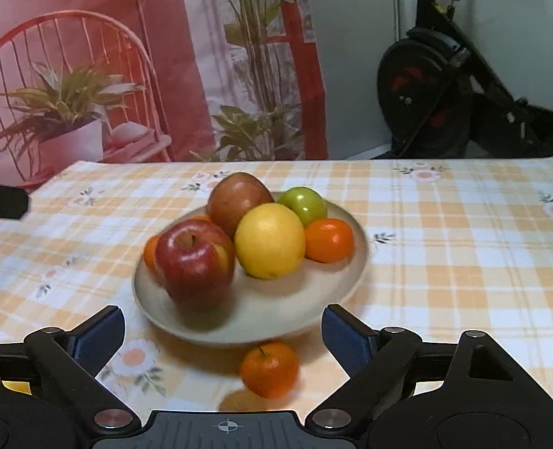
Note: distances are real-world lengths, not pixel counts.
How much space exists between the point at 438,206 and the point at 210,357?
268 millimetres

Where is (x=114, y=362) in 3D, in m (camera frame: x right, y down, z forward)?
(-0.119, 0.105, 0.246)

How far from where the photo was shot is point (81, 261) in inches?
14.28

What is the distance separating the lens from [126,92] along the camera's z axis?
70.1cm

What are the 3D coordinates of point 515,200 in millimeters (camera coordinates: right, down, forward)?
(267, -25, 349)

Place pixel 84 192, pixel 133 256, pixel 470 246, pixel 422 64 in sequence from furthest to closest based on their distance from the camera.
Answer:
pixel 422 64, pixel 84 192, pixel 133 256, pixel 470 246

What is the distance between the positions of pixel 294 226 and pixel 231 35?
70.8 centimetres

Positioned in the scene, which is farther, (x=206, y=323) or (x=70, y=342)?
(x=206, y=323)

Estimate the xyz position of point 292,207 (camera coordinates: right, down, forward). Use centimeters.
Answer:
(1.4, -1.4, 31.8)

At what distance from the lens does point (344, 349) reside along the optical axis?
109mm

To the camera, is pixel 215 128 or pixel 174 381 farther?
pixel 215 128

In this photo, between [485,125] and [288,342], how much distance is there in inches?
45.20

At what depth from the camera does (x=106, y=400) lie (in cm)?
5.9

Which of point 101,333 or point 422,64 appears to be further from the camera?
point 422,64

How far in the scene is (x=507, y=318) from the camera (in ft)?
0.75

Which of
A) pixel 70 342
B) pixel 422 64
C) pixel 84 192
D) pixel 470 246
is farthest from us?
pixel 422 64

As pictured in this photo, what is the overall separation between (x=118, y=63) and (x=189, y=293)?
2.037 feet

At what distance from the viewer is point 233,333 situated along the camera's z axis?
25.7 cm

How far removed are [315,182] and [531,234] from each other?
0.26 metres

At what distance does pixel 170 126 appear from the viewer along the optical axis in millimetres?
804

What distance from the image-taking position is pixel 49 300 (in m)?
0.31

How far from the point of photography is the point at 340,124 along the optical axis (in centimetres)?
152.6

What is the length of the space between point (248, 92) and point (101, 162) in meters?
0.41
